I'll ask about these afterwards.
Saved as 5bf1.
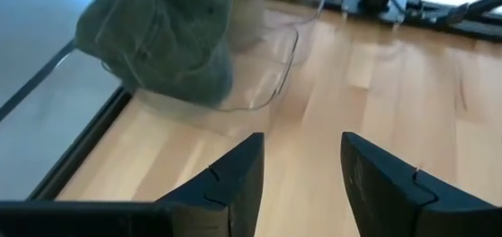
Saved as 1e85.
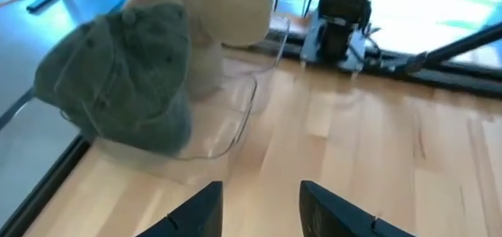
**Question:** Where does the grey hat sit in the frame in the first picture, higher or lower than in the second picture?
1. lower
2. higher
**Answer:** 2. higher

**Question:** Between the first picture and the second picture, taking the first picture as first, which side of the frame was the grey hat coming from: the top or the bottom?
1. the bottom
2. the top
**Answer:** 2. the top

